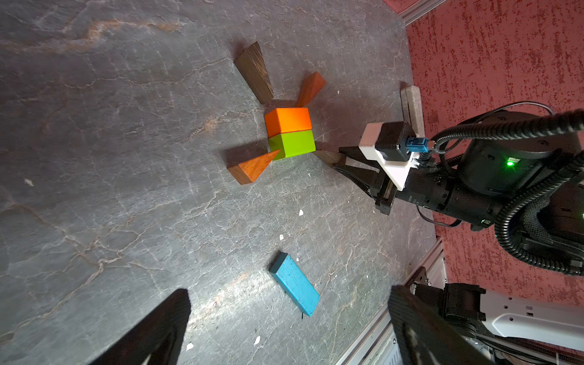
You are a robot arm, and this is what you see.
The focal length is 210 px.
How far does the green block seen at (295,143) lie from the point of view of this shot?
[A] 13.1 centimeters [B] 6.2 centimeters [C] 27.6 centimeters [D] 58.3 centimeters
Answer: C
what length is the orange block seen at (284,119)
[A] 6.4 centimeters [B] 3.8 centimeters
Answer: A
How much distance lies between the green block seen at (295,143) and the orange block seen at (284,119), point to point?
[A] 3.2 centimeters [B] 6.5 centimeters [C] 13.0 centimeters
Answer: A
